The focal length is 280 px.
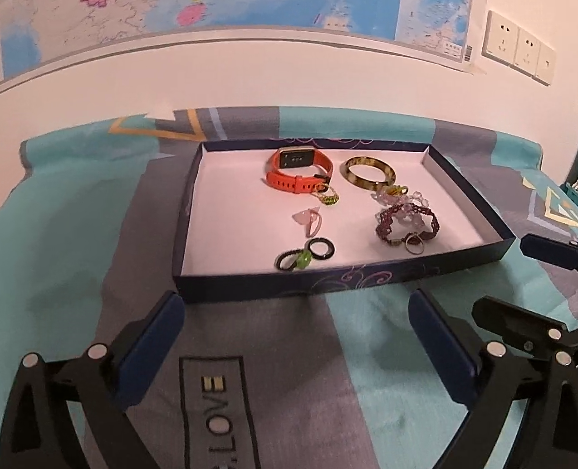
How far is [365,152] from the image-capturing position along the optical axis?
1.074 feet

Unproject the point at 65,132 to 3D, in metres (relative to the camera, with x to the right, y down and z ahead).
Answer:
(-0.341, -0.145, 0.299)

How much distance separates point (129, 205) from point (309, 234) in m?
0.182

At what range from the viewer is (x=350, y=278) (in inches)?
7.38

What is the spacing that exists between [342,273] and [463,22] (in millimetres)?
438

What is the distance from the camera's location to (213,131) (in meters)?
0.346

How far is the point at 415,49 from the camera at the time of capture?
313 millimetres

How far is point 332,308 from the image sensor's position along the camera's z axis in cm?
19.1

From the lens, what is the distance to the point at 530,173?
385 millimetres

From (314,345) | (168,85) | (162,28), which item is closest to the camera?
(314,345)

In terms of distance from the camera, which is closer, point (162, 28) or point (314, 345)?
point (314, 345)

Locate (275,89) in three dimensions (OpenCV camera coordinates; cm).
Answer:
(-1.9, -19.5, 34.0)

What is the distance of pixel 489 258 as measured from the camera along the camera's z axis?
0.217 metres

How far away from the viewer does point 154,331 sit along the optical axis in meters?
0.083

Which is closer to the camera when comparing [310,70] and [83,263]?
[83,263]

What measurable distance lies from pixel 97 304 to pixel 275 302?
5.38 inches

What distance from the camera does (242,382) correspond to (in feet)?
0.485

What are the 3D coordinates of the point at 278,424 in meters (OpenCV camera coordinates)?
(-0.007, 0.108, 0.131)

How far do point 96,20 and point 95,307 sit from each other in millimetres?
356

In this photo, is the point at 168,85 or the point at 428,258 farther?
the point at 168,85

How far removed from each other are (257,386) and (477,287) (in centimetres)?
19.7

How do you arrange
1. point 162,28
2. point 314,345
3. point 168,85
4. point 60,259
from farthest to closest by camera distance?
point 168,85, point 162,28, point 60,259, point 314,345

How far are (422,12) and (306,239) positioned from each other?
36.8cm
